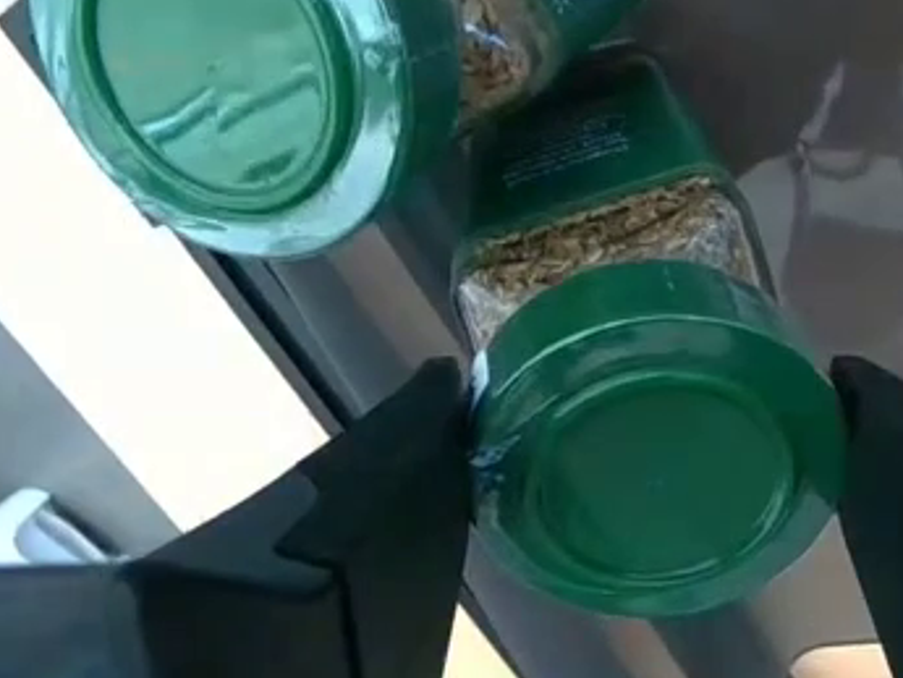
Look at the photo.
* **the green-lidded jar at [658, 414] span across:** 4 cm
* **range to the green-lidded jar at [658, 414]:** 9 cm
